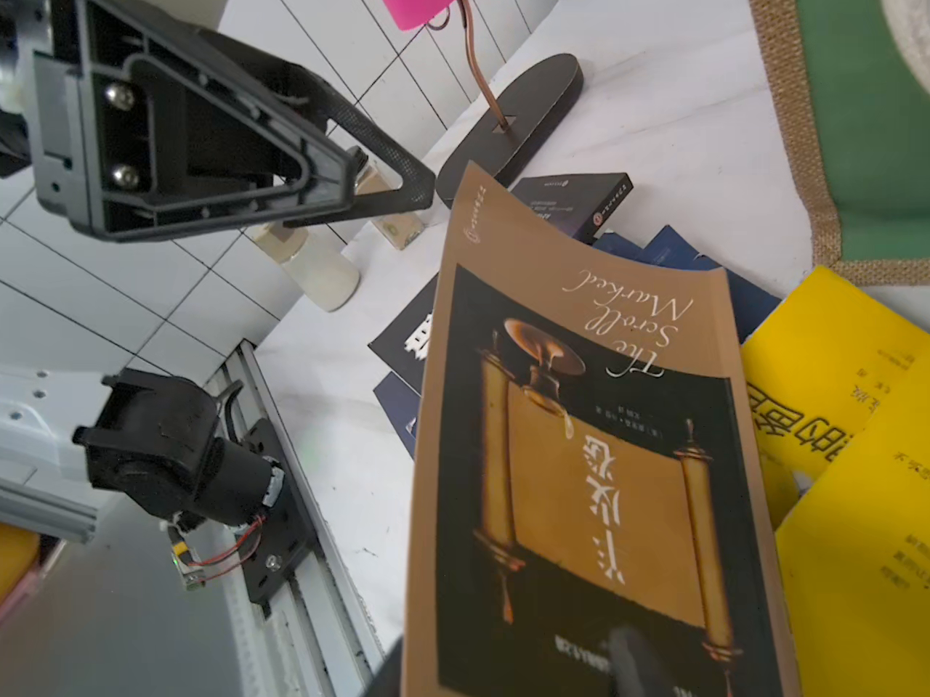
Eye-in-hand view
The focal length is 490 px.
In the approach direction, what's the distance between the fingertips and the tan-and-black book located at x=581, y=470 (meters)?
Looks like 0.054 meters.
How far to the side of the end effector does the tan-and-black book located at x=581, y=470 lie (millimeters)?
17 millimeters right, more or less.
